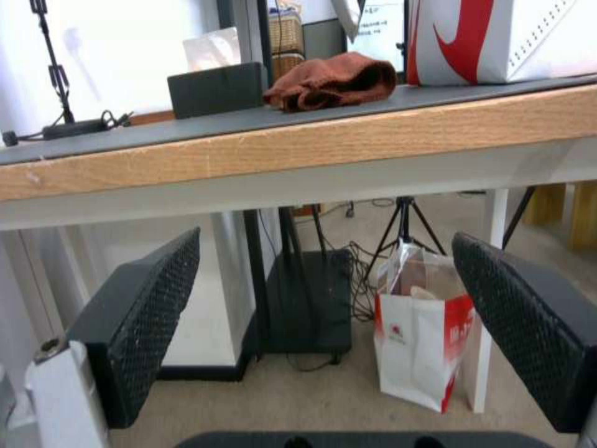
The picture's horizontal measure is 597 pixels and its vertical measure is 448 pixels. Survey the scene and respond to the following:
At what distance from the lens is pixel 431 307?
2.860 feet

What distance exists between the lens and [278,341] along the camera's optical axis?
117.8 cm

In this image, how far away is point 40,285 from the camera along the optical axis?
924 mm

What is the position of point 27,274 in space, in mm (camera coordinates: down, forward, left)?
(106, 895, 812)

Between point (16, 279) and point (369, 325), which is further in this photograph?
point (369, 325)

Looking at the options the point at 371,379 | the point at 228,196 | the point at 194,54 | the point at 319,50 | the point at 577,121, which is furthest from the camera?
the point at 319,50

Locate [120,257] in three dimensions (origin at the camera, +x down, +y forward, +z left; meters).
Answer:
(0.079, 1.035, 0.615)

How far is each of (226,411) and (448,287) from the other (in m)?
0.836

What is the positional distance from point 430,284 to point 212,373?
846 mm

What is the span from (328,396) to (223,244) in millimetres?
525

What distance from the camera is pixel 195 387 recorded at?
1.135m

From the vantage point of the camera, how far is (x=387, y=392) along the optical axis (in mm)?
1000

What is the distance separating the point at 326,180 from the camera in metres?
0.233

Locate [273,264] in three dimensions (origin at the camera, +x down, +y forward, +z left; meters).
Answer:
(0.148, 1.616, 0.142)

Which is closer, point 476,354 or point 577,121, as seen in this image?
point 577,121

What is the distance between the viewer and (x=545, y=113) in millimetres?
186

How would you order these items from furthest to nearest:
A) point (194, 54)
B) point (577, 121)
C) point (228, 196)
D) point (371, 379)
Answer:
point (371, 379)
point (194, 54)
point (228, 196)
point (577, 121)

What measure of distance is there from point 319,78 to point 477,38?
15.1cm

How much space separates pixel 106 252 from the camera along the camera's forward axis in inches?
40.96

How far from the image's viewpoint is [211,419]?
1.018m

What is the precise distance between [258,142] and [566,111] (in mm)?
195

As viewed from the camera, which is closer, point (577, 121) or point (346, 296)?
point (577, 121)

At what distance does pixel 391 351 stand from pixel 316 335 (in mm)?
305
